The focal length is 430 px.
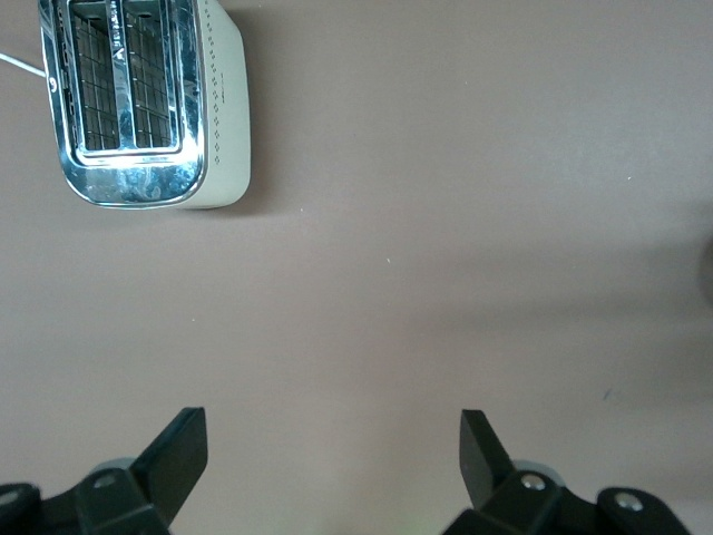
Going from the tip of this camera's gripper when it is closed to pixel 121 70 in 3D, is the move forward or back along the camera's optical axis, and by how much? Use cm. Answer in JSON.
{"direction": "forward", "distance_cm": 24.9}

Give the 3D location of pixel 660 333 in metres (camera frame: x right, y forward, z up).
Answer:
(0.422, 0.602, -0.086)

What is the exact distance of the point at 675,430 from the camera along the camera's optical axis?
62.0 centimetres

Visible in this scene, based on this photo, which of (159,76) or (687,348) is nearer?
(159,76)

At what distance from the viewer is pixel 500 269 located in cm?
59.6

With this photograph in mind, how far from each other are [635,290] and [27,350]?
2.891 ft

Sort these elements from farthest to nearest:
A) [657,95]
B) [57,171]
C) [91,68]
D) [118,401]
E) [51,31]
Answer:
[118,401] > [57,171] > [657,95] > [91,68] > [51,31]

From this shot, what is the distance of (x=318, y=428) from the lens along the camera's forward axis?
2.087 ft

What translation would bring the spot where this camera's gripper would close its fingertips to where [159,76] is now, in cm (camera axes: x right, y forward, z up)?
(-20.1, 28.7, 26.9)

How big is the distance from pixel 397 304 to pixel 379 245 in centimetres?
8.7

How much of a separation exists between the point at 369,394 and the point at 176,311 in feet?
0.992

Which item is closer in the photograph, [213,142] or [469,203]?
[213,142]

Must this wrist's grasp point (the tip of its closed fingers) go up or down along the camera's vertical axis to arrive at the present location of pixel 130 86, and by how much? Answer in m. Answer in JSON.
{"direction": "up", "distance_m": 0.244}

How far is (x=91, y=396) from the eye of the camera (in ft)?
2.103

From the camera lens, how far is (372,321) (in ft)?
2.007

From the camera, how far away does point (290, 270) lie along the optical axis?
606 millimetres

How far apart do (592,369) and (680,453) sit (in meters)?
0.185

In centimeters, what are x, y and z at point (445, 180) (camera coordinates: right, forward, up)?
(11.5, 58.2, 12.4)

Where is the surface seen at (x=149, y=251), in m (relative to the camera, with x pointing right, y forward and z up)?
(-0.298, 0.609, 0.030)

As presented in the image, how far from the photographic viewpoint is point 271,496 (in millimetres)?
654

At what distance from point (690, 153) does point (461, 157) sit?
0.302 m

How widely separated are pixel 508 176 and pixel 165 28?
1.423 feet

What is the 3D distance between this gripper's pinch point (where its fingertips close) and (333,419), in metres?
0.495

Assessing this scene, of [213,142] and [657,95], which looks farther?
[657,95]

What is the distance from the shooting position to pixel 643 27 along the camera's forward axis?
1.802 feet

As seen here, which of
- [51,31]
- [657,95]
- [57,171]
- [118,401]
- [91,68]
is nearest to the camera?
[51,31]

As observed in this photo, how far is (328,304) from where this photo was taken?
0.611 meters
